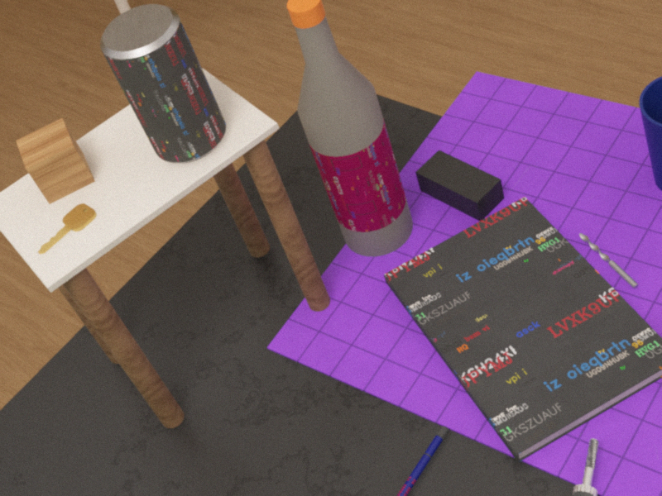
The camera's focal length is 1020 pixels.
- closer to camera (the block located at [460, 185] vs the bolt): the bolt
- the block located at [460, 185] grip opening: 1.9 inches
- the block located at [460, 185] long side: 3.7 inches
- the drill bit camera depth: 38.9 inches
